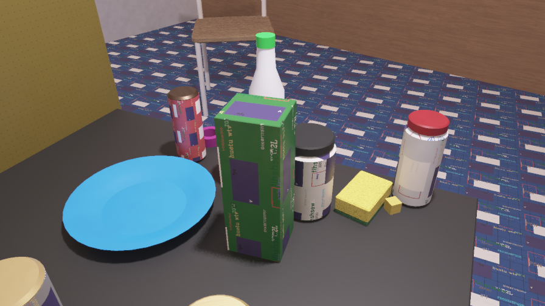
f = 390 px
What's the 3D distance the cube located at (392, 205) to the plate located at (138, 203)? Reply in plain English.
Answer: Straight-line distance, the cube located at (392, 205) to the plate located at (138, 203): 0.394 m.
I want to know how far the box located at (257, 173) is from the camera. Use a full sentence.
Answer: Measured from the camera, the box located at (257, 173) is 0.450 m away.
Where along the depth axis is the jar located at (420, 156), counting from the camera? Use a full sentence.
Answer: The jar located at (420, 156) lies at roughly 0.557 m from the camera.
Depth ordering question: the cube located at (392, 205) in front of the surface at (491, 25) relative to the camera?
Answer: Yes
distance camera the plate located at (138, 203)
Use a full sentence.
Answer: Measured from the camera, the plate located at (138, 203) is 0.621 m away.
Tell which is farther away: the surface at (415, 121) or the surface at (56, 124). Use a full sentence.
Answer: Between the surface at (415, 121) and the surface at (56, 124), the one lying at greater depth is the surface at (56, 124).
